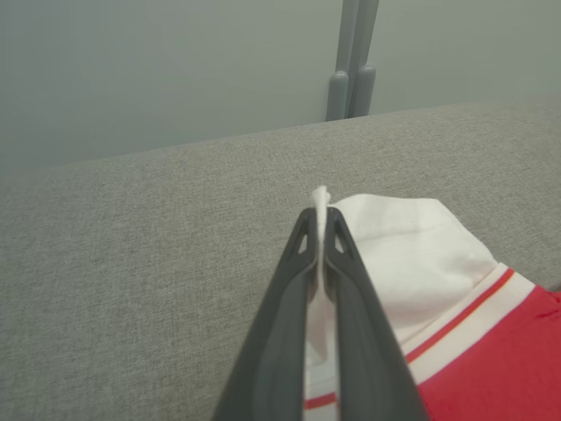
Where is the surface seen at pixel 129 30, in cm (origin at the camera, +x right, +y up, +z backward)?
(-20.4, 24.4, -39.1)

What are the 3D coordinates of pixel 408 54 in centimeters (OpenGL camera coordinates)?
(24.9, 30.7, -51.7)

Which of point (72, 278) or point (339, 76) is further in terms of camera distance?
point (339, 76)

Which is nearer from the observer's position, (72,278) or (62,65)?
(72,278)

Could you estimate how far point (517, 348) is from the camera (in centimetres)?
12.7

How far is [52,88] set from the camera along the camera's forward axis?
42.5 cm

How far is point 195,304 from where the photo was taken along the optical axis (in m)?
0.15

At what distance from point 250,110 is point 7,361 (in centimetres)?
48.7

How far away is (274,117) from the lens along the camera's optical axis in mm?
568

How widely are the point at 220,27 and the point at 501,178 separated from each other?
42.2 cm

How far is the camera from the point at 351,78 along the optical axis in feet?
1.74

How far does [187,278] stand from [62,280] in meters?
0.07

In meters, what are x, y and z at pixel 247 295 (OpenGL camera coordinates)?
(-0.017, -0.045, -0.154)

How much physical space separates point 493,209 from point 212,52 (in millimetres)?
444

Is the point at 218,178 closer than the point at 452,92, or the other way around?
the point at 218,178

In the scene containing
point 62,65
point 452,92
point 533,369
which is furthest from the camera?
point 452,92

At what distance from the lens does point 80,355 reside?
14.2 centimetres

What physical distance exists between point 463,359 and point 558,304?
68 mm

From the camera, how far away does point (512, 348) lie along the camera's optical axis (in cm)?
12.7

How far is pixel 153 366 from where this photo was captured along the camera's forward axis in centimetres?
13.7

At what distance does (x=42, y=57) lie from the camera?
1.271 ft

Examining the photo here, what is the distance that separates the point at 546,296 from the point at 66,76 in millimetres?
579

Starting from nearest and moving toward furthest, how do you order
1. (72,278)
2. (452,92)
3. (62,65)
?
(72,278), (62,65), (452,92)
